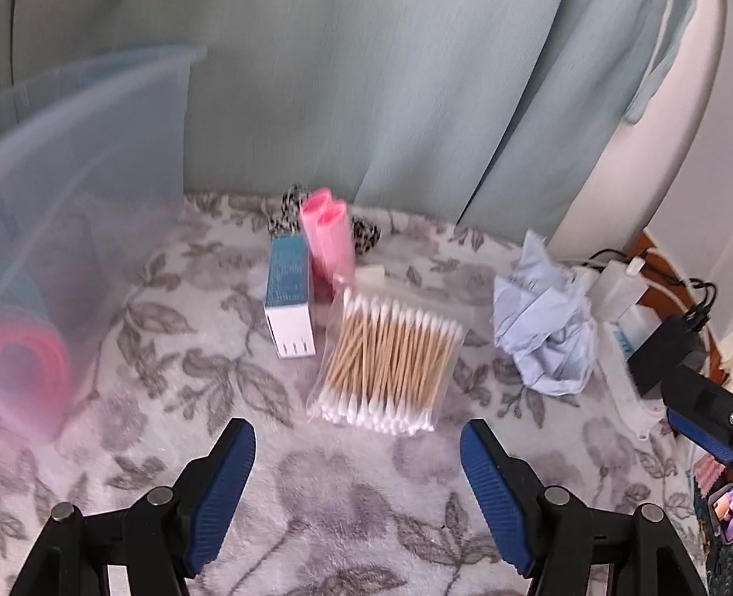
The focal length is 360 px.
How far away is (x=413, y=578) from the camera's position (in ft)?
0.458

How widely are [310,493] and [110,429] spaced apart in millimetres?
125

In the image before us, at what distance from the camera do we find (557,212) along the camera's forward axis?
36.7 cm

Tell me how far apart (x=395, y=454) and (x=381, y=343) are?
65 mm

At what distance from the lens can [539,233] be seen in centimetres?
38.6

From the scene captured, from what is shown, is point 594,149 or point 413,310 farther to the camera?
point 594,149

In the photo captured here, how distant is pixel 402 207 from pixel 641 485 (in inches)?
13.16

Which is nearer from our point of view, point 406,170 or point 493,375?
point 493,375

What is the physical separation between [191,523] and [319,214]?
0.156 m

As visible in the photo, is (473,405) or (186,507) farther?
(473,405)

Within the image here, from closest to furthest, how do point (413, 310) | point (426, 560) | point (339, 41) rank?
point (426, 560) → point (413, 310) → point (339, 41)

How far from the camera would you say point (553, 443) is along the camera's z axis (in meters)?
0.213

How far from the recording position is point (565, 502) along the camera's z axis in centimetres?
6.5

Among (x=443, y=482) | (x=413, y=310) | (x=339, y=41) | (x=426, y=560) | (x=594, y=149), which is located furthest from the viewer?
(x=594, y=149)

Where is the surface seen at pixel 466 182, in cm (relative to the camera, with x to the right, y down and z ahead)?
(9.5, -11.0, 32.0)

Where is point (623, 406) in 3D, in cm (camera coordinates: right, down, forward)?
(22.3, 8.7, 24.0)

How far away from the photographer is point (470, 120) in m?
0.267

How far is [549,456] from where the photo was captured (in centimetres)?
20.4

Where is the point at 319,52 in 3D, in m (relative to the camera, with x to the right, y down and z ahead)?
(-0.036, -0.203, 0.243)

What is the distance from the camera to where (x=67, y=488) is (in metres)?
0.126

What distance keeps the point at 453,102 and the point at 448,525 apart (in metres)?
0.298

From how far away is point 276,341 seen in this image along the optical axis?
21.6 centimetres

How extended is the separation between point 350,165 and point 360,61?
0.103m
